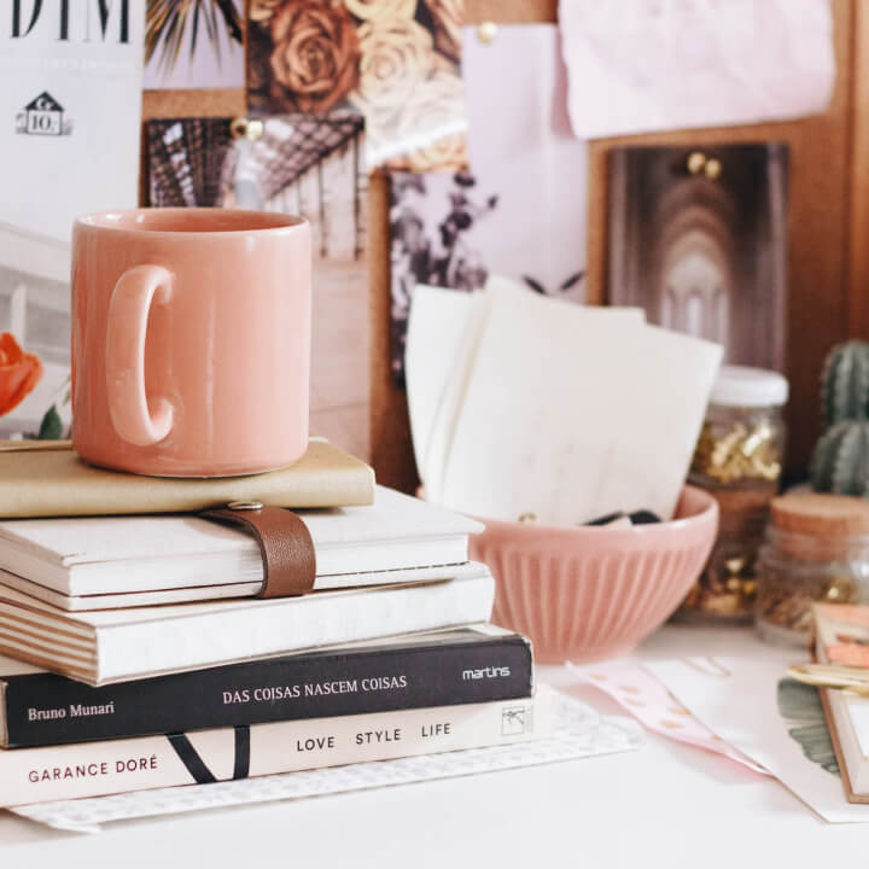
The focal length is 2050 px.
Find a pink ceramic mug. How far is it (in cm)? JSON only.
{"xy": [191, 339], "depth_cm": 80.5}
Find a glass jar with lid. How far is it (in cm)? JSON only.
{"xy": [738, 487], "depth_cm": 102.7}
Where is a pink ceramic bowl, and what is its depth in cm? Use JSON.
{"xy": [594, 578], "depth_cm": 93.7}
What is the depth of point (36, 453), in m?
0.854
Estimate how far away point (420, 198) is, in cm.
102.4
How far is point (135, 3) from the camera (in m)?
0.958
